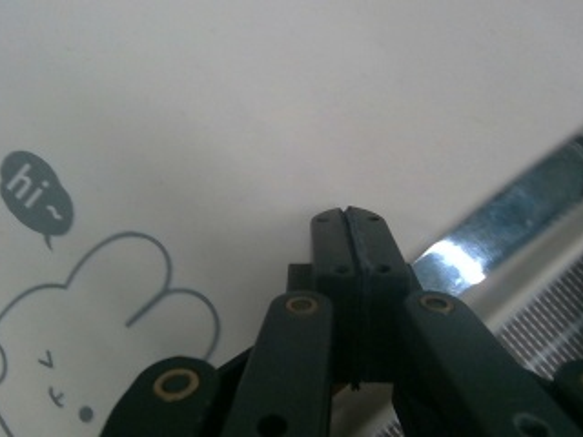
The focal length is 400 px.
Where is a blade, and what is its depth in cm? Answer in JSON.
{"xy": [534, 201], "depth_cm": 11.0}
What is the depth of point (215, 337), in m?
0.115
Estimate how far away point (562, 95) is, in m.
0.112
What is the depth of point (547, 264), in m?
0.108
